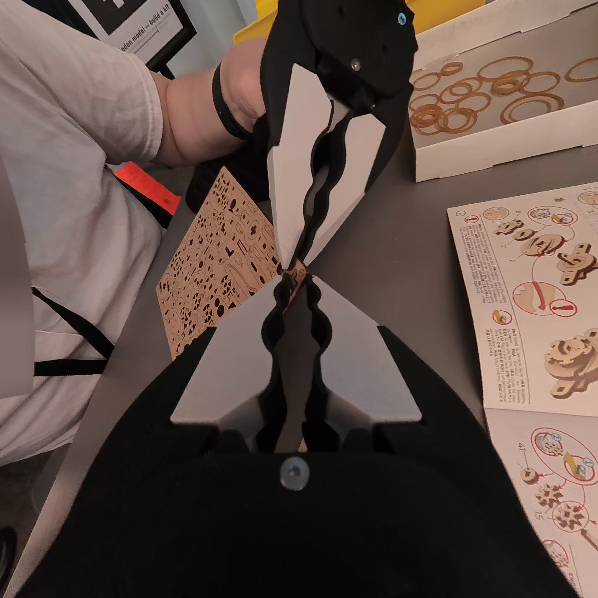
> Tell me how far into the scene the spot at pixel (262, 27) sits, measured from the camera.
Around 30.1 centimeters.
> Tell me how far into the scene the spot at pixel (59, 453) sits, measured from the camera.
Around 34.6 centimeters.
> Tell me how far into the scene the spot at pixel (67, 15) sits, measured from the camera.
Around 51.4 centimeters.
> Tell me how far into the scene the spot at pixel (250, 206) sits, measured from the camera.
Around 19.3 centimeters.
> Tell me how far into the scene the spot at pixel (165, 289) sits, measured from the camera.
Around 28.4 centimeters.
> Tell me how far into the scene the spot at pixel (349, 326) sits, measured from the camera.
Around 9.4 centimeters.
